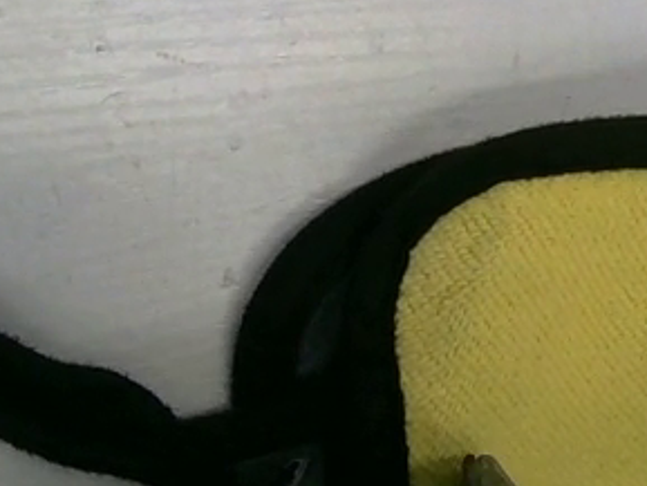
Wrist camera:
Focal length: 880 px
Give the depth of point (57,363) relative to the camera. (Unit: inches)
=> 5.5 in
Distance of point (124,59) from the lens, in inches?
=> 5.6 in
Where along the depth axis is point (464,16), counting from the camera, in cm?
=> 16.2 cm
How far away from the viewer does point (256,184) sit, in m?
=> 0.150 m
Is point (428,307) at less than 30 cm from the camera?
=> yes
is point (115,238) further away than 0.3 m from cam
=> no
